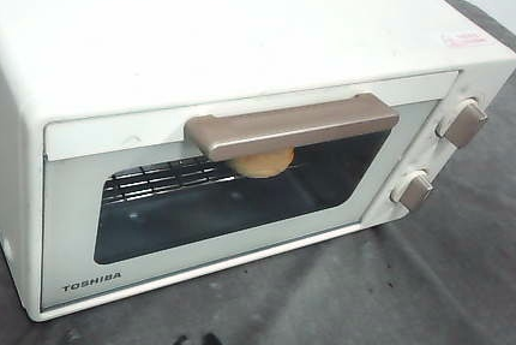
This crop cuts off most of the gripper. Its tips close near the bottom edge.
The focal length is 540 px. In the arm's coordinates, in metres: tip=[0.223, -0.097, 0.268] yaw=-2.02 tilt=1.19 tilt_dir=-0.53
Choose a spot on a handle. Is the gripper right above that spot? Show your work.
Handle: at (246, 135)
Spot straight below the gripper: below the picture
Offset right in the picture ≈ 0.035 m
Offset up in the picture ≈ 0.162 m
Picture right, in the arm's axes = (cos(yaw), sin(yaw)) = (cos(-2.02), sin(-2.02)) = (-0.434, -0.901)
Picture up, in the arm's axes = (-sin(yaw), cos(yaw)) = (0.901, -0.434)
Move = offset right × picture right + offset up × picture up = 0.035 × (-0.434, -0.901) + 0.162 × (0.901, -0.434) = (0.131, -0.102) m
Target = tip + move = (0.223, -0.097) + (0.131, -0.102) = (0.354, -0.199) m
Distance to move = √(0.131² + (-0.102)²) = 0.166 m
Lined up (within 0.02 m)? 0.166 ≥ 0.02, so no
